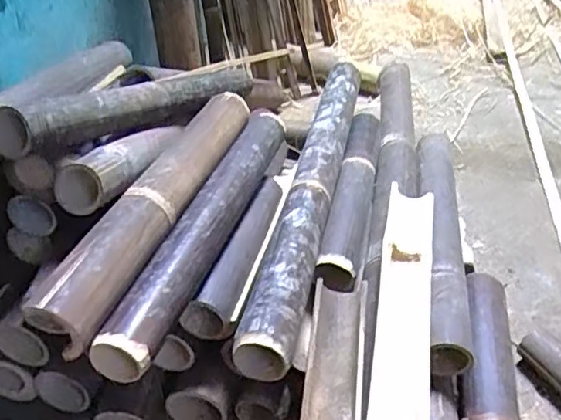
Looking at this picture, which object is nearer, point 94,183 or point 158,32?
point 94,183

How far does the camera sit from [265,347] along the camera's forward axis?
59.1 centimetres

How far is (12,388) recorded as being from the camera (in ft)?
2.37

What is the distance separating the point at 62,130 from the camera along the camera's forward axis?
66.8 cm

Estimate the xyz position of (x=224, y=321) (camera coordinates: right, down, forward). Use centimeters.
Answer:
(-6.4, 12.8, 67.2)

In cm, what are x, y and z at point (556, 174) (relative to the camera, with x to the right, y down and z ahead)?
(54.3, -7.1, 115.4)

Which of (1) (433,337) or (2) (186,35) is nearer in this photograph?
(1) (433,337)

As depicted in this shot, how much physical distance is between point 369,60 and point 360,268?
87.7 centimetres

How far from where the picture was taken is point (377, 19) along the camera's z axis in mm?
1747

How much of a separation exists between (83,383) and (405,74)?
2.837 ft

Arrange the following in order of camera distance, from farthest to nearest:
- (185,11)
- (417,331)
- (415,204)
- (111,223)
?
(185,11)
(415,204)
(417,331)
(111,223)

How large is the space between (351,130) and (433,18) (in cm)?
89.7

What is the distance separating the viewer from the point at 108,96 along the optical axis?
71.0cm

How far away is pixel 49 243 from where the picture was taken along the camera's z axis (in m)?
0.76

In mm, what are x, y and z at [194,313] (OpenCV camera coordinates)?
(-99, 119, 671)

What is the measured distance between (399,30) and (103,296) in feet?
4.51

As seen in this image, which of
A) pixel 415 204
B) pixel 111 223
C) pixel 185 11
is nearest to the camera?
pixel 111 223

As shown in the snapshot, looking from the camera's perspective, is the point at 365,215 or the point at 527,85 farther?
the point at 527,85

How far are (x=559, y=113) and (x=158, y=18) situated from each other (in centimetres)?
94.4

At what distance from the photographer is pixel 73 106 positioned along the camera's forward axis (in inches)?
26.62

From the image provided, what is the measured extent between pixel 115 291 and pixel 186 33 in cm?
99.8

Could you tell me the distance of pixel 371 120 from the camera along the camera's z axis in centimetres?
105.8

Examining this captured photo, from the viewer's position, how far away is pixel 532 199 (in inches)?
42.82
